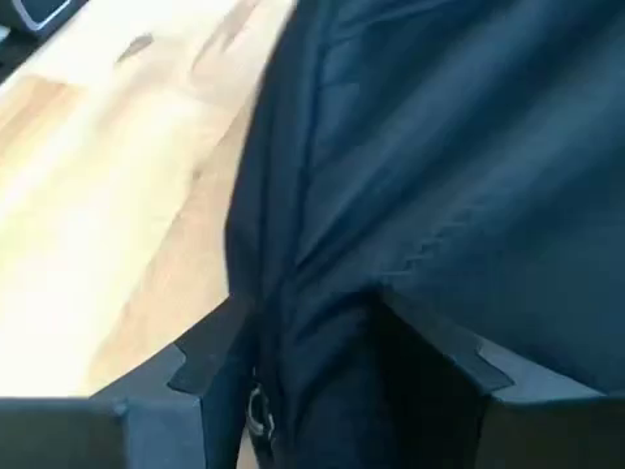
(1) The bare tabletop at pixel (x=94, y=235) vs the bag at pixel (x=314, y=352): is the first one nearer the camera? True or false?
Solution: false
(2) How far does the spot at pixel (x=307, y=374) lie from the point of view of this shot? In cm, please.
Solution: 10.6
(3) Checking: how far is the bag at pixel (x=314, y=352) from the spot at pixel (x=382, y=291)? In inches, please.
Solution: 0.9
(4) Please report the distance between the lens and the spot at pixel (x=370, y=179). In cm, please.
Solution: 13.7
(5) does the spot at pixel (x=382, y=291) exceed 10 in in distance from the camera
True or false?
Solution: false
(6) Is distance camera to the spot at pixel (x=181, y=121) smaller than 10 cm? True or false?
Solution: false
